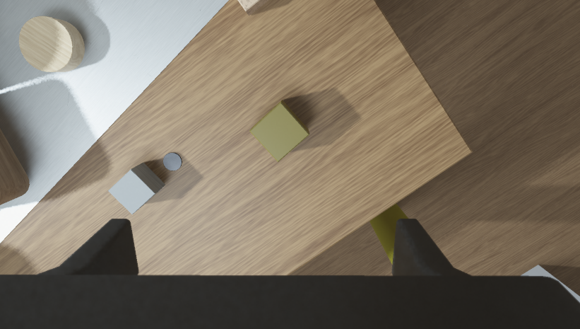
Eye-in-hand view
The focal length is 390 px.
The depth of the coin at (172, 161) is 393 millimetres.
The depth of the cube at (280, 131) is 348 millimetres.
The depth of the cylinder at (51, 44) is 350 millimetres.
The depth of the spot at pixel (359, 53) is 371 millimetres.
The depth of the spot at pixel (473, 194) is 1147 millimetres.
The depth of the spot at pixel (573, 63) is 1064 millimetres.
